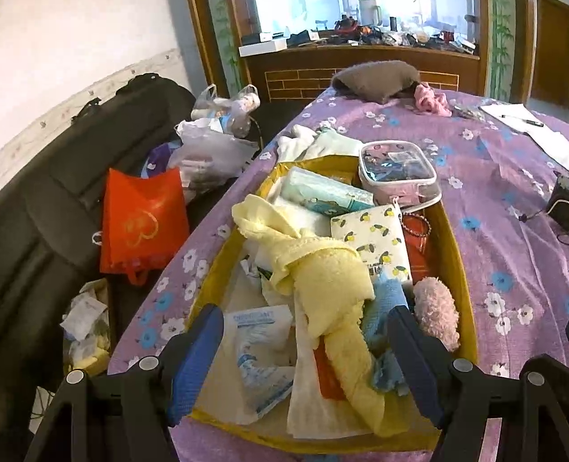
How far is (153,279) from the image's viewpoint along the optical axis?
27.52 inches

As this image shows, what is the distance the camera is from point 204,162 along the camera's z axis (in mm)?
947

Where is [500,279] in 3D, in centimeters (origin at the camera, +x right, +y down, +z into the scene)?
(20.8, 4.5, 20.4)

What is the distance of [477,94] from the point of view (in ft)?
3.17

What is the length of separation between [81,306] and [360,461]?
0.82 metres

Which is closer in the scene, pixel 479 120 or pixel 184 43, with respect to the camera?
pixel 479 120

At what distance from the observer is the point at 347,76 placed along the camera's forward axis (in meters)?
0.57

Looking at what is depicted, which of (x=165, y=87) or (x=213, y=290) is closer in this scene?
(x=213, y=290)

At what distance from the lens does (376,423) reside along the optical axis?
0.11 metres

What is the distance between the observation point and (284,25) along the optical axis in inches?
48.84

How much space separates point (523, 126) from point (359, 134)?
1.464ft

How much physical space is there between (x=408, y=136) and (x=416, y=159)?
0.766 ft

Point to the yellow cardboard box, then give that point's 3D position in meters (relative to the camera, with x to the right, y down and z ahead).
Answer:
[465, 289], at (0.123, 0.039, 0.157)

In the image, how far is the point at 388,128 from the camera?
1.517 feet

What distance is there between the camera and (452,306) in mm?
148

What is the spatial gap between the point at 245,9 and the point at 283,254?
1.57 m

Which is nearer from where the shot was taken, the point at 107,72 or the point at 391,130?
the point at 391,130

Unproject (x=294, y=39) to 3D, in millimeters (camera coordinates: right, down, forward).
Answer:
(31, -944, 1125)
